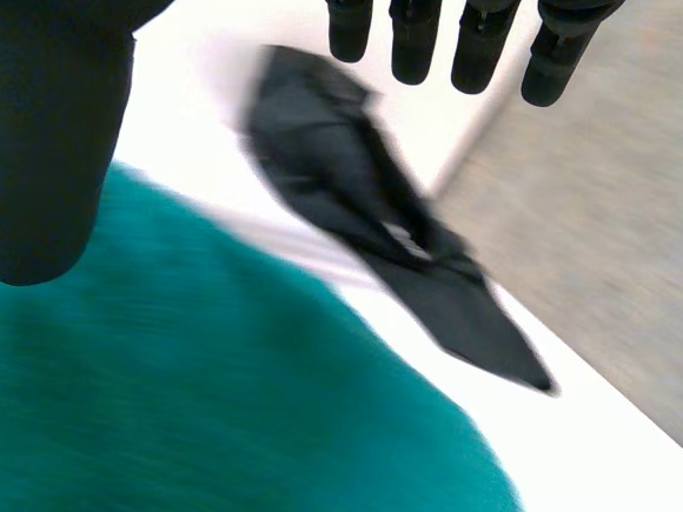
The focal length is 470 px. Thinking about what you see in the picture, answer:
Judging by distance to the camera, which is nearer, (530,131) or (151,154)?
(151,154)

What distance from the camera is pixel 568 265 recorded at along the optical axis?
67.7 centimetres

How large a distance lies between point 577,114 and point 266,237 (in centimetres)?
57.2

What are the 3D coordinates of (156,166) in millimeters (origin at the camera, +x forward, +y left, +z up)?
(403, 164, 79)

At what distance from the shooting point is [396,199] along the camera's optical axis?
476 millimetres

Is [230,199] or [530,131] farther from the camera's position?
[530,131]

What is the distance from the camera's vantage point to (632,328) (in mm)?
596

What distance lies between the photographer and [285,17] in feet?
2.003

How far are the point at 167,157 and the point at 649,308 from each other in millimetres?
592

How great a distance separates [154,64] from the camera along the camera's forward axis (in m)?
0.591

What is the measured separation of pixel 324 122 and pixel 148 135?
17.7 centimetres

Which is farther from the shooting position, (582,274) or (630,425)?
(582,274)

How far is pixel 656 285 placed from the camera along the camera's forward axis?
587 mm

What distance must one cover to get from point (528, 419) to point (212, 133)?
46.2 centimetres

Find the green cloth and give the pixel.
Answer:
(189, 416)

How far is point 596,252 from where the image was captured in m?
0.651

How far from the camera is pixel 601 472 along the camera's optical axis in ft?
1.132

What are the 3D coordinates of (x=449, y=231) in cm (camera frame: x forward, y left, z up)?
(48.1, -11.0, 2.6)
